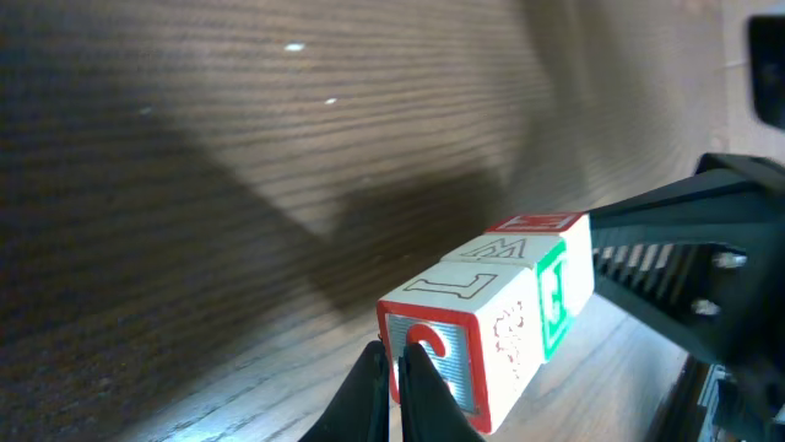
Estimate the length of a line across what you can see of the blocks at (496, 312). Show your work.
True span ≈ 4.3 cm
Edge pixels: (434, 265), (552, 354)
Apparent span = sqrt((552 - 434)^2 + (354 - 265)^2) = 148 px
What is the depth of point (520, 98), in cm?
20.0
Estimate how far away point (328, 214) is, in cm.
12.2
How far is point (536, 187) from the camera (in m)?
0.211
